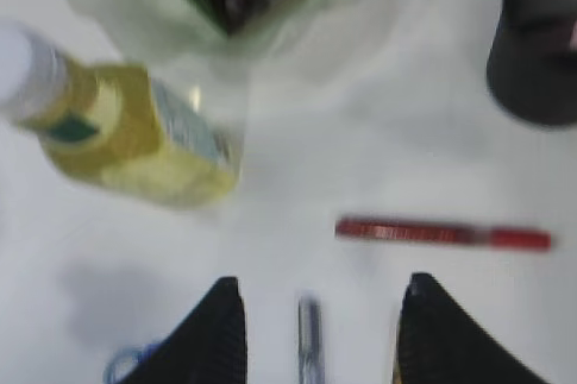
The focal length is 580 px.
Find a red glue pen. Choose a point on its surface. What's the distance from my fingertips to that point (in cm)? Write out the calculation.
Where the fingertips would meet: at (319, 291), depth ≈ 12.1 cm
Red glue pen: at (441, 233), depth ≈ 36.4 cm
Ahead = object depth − fingertip depth = 36.4 − 12.1 = 24.3 cm
Right of the fingertips ≈ 7.4 cm
Down from the fingertips ≈ 1.5 cm
Total distance = √(ahead² + right² + down²) = √(24.3² + 7.4² + 1.5²) = 25.4 cm
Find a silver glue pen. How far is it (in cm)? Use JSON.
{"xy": [309, 382], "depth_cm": 35.4}
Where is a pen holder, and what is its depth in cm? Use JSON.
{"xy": [575, 33], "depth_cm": 32.5}
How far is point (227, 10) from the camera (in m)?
0.407
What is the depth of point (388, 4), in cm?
42.2
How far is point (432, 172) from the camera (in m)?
0.383
